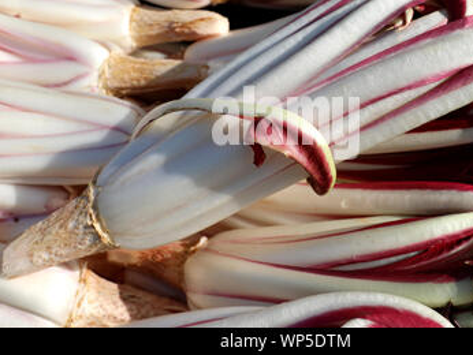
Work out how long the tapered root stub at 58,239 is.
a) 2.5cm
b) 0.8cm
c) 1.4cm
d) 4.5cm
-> d) 4.5cm
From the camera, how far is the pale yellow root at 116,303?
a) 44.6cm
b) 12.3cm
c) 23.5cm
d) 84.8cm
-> a) 44.6cm
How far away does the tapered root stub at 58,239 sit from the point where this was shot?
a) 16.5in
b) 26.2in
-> a) 16.5in
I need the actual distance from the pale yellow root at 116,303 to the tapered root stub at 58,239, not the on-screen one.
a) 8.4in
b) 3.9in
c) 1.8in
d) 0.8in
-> c) 1.8in
